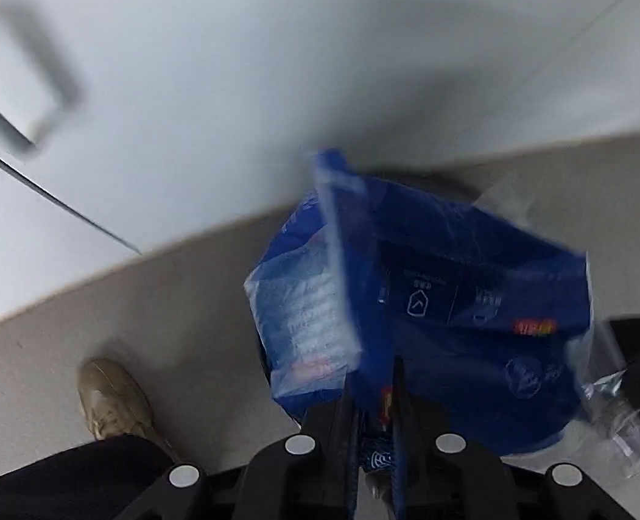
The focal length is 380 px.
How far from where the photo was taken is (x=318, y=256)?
0.418ft

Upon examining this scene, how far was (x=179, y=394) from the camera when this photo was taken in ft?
1.536

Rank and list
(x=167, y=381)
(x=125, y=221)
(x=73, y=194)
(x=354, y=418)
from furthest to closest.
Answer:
(x=167, y=381), (x=125, y=221), (x=73, y=194), (x=354, y=418)

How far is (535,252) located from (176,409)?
484mm

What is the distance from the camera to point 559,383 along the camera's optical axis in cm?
12.8

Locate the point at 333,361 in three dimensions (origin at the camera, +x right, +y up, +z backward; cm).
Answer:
(0.4, -3.1, -11.1)

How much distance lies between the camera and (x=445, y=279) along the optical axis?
132mm

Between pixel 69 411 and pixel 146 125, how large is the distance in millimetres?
472

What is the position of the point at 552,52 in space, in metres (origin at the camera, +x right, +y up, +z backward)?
(0.169, 0.164, -0.214)

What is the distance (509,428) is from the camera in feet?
0.401

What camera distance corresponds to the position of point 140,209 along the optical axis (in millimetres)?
277

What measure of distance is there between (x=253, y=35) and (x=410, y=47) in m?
0.095

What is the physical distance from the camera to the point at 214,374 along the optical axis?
481 millimetres

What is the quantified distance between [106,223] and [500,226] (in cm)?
27.9

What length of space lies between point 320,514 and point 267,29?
0.556ft

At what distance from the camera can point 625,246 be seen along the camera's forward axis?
1.780ft

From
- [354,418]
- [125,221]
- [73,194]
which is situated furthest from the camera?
[125,221]

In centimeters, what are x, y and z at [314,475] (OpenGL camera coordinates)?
(-0.2, -4.5, -7.0)

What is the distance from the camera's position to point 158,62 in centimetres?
13.2

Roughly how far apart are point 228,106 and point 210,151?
51 mm

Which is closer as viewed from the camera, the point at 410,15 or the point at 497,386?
the point at 497,386

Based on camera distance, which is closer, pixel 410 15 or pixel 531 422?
pixel 531 422

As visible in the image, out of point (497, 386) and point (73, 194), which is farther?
point (73, 194)
